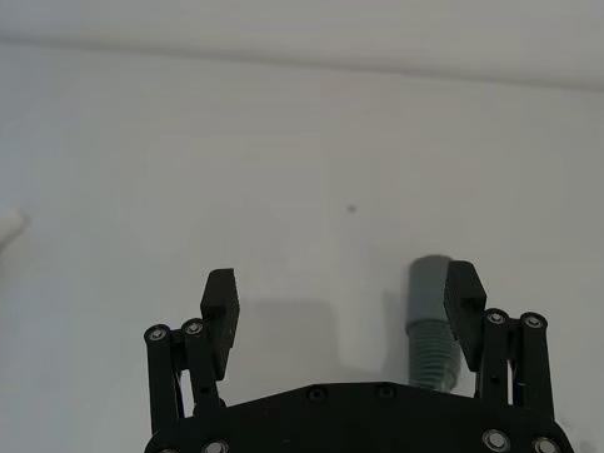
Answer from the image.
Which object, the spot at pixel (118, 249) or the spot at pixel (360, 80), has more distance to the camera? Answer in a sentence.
Seen from the camera, of the spot at pixel (118, 249) and the spot at pixel (360, 80) the further one is the spot at pixel (360, 80).

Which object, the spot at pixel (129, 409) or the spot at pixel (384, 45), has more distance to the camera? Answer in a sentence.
Seen from the camera, of the spot at pixel (129, 409) and the spot at pixel (384, 45) the further one is the spot at pixel (384, 45).

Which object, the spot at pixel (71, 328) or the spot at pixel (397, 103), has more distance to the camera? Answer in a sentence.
Seen from the camera, of the spot at pixel (71, 328) and the spot at pixel (397, 103) the further one is the spot at pixel (397, 103).

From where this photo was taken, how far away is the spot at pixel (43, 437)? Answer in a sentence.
The distance between the lens and the spot at pixel (43, 437) is 10.5 inches.

